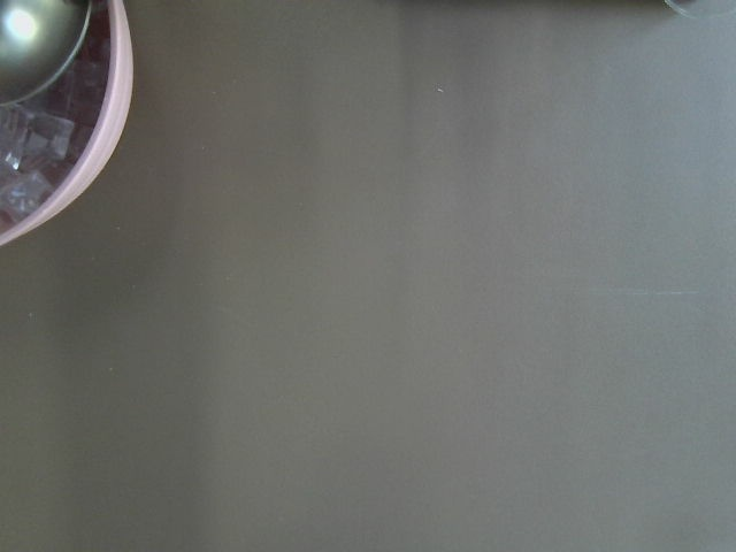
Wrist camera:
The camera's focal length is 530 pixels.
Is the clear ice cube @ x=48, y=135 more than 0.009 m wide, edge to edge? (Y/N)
Y
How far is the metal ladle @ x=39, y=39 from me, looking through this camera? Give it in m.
About 0.213 m
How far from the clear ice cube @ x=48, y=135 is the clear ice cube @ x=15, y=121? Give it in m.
About 0.017 m
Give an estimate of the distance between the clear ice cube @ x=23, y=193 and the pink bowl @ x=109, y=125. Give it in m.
About 0.064 m
